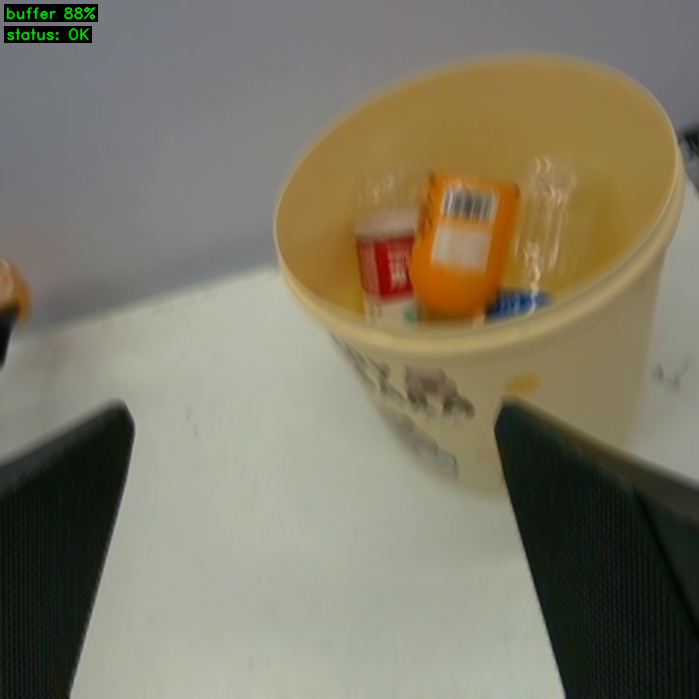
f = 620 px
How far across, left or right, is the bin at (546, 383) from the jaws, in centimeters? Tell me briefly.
12.6 centimeters right, more or less.
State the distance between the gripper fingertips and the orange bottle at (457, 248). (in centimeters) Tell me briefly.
27.0 centimeters away.
